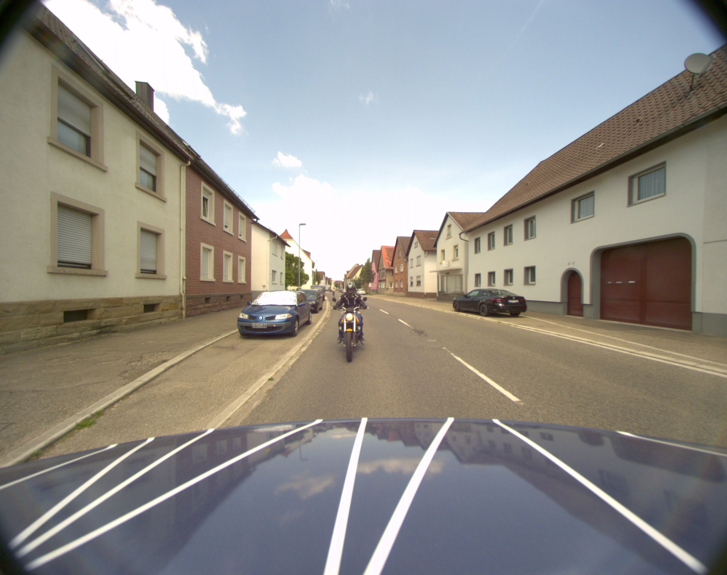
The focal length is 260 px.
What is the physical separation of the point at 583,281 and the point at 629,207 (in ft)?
10.6

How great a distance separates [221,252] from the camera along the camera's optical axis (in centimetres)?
1462

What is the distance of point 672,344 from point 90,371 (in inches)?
525

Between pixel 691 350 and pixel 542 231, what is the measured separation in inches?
350

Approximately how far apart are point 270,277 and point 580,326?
23.5m

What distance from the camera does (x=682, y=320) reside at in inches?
315

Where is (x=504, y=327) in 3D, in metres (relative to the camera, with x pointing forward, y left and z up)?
(10.15, -5.55, -1.47)

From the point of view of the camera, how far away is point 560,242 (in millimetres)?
12299

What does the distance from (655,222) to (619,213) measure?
52.4 inches

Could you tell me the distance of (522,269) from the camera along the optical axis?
14998mm

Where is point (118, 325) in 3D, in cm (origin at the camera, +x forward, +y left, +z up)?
(764, 738, -104)

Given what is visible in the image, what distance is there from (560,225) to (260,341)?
14249 millimetres

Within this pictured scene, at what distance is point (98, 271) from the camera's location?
701cm

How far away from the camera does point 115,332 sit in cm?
756

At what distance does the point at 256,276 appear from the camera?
2457 cm

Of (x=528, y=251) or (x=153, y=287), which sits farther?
(x=528, y=251)

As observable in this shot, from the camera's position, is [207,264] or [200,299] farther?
[207,264]

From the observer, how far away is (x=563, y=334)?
8257 mm

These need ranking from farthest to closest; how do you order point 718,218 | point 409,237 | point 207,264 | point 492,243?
point 409,237, point 492,243, point 207,264, point 718,218

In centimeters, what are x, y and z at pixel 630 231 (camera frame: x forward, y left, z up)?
(918, -953, 211)

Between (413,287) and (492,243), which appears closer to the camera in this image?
(492,243)

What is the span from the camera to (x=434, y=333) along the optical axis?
896 centimetres

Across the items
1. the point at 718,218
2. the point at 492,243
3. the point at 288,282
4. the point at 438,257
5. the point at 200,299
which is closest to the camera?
the point at 718,218
